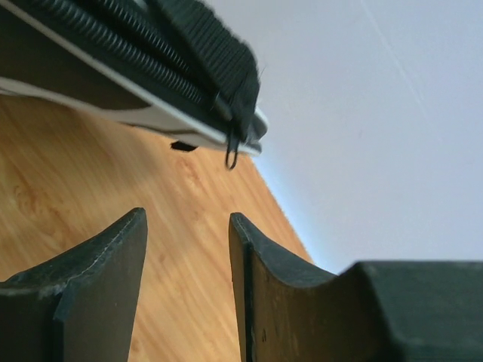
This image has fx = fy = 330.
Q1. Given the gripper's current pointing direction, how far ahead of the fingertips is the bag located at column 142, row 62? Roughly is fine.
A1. 1 centimeter

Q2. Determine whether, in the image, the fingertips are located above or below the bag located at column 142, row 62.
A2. below

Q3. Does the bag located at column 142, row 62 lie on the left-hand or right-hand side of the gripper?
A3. left

